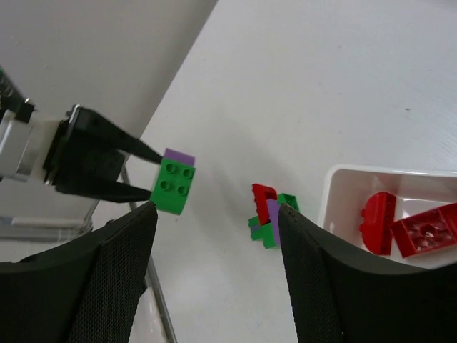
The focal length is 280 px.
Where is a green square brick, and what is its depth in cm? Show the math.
Location: (175, 176)
Endpoints: (164, 210), (179, 163)
Apparent span = √((179 − 164)² + (210 − 163)²) = 49 px
Actual span ≈ 4.6 cm
Depth = focal length × actual span / apparent span = 280 × 4.6 / 49 = 26.3 cm
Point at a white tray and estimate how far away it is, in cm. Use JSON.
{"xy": [421, 191], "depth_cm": 25.3}
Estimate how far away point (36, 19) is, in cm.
56.1
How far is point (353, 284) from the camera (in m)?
0.061
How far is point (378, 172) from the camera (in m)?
0.233
